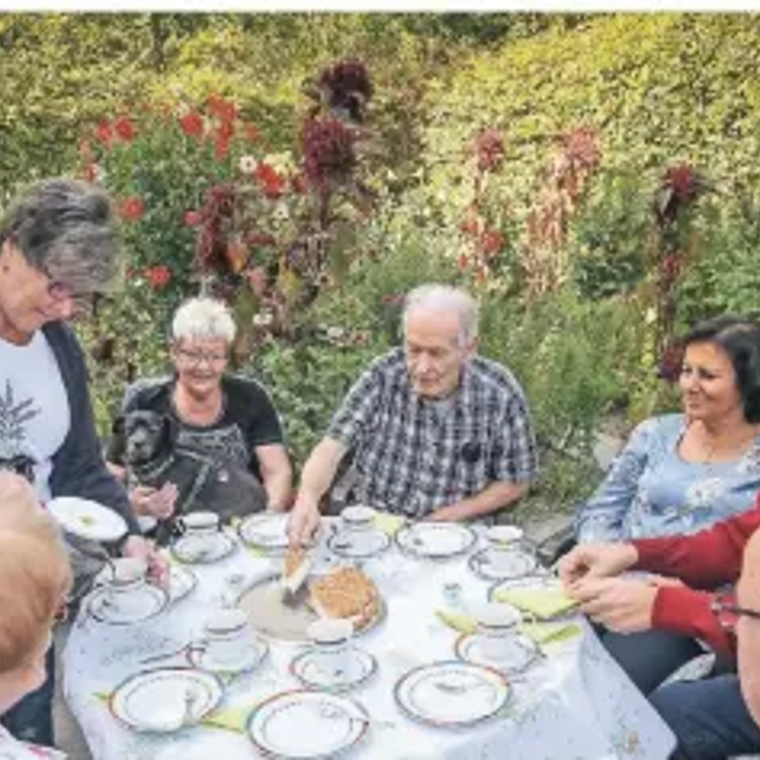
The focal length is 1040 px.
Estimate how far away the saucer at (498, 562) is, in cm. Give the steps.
Endpoints: (468, 565), (537, 562)
Physical size ≈ 19.6 cm
Size in pixels = √((537 - 468)² + (565 - 562)²) = 69 px
Depth = focal length · physical size / size in pixels = 1040 · 19.6 / 69 = 295.4 cm
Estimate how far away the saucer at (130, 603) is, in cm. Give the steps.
Endpoints: (82, 608), (168, 599)
Physical size ≈ 23.0 cm
Size in pixels = √((168 - 82)² + (608 - 599)²) = 86 px
Depth = focal length · physical size / size in pixels = 1040 · 23.0 / 86 = 278.1 cm
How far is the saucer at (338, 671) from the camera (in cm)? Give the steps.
Endpoints: (290, 667), (377, 667)
Physical size ≈ 19.9 cm
Size in pixels = 377 - 290 = 87 px
Depth = focal length · physical size / size in pixels = 1040 · 19.9 / 87 = 237.9 cm
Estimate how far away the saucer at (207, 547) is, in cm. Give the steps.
Endpoints: (169, 550), (236, 545)
Physical size ≈ 20.0 cm
Size in pixels = √((236 - 169)² + (550 - 545)²) = 67 px
Depth = focal length · physical size / size in pixels = 1040 · 20.0 / 67 = 310.4 cm
